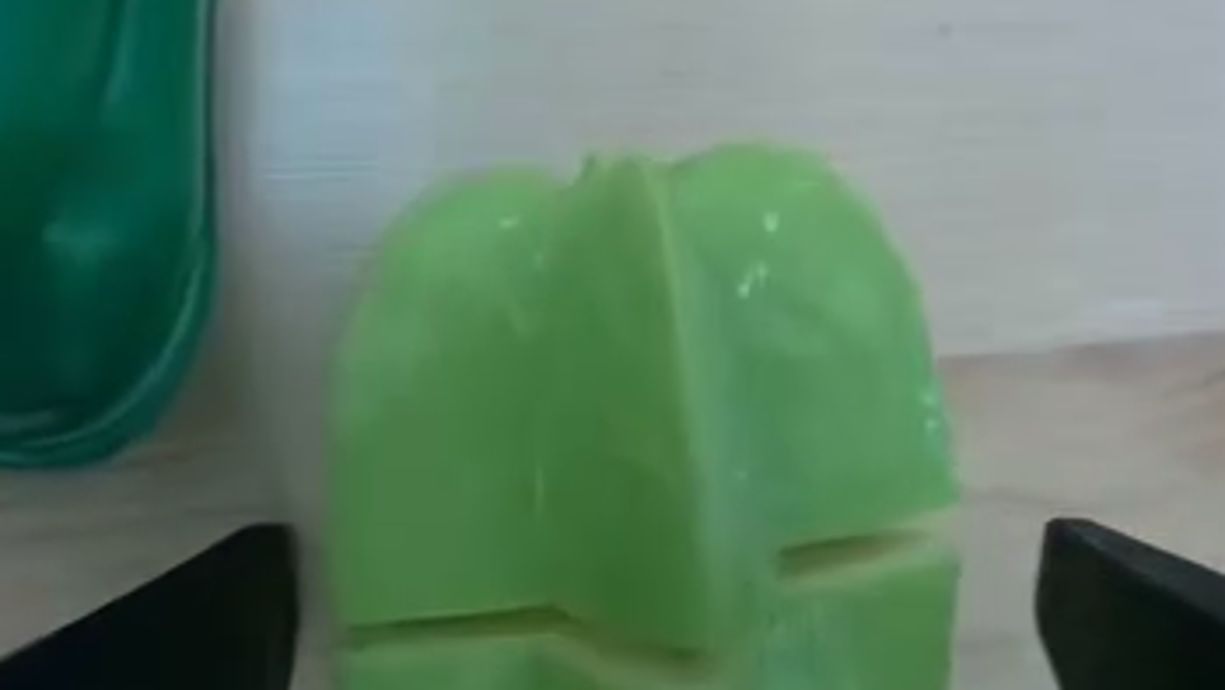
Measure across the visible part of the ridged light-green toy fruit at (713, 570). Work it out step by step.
Real span ≈ 4.7 cm
Edge pixels: (323, 570), (957, 570)
Span in pixels = 957 - 323 = 634 px
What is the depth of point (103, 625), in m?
0.084
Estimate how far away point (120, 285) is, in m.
0.074
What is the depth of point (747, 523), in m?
0.076
